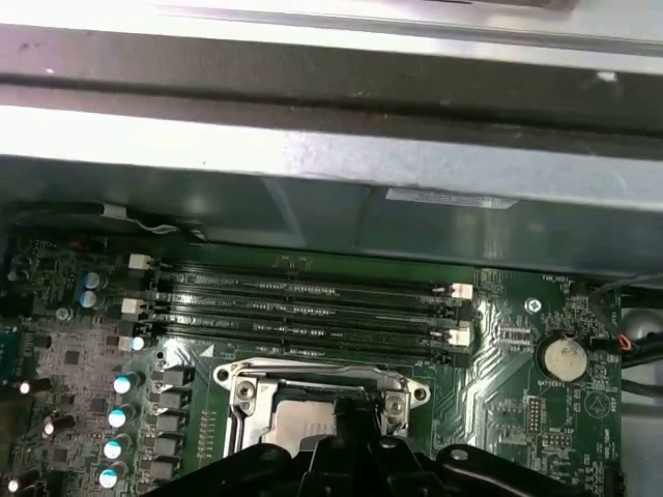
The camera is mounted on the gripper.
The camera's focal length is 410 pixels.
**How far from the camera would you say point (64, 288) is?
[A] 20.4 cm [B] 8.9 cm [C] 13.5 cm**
[A]

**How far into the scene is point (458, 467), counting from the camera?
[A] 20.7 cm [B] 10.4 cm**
[B]

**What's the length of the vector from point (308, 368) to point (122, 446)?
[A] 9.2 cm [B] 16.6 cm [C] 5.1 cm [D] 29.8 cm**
[A]

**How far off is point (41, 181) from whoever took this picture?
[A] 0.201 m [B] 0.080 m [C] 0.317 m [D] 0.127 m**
[D]

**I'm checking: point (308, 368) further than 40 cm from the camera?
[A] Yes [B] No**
[B]

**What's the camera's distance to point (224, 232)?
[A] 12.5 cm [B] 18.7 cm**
[B]

